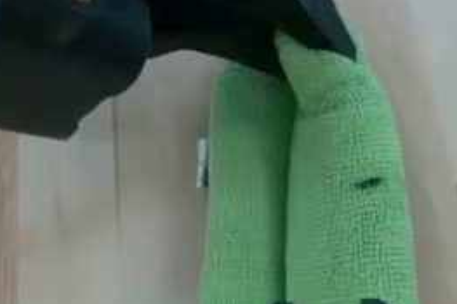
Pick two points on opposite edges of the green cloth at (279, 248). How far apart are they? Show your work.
Actual span ≈ 7.1 cm
Endpoints: (207, 245), (412, 254)
Span in the image = √((412 − 207)² + (254 − 245)²) = 205 px
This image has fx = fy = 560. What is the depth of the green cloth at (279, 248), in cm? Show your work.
Distance from the camera = focal length × actual span / span in the image = 560 × 7.1 / 205 = 19.4 cm
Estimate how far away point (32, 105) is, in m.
0.15
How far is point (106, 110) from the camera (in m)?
0.26
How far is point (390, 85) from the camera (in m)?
0.24
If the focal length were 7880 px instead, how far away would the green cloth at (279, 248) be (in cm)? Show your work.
Distance from the camera = focal length × actual span / span in the image = 7880 × 7.1 / 205 = 272.9 cm
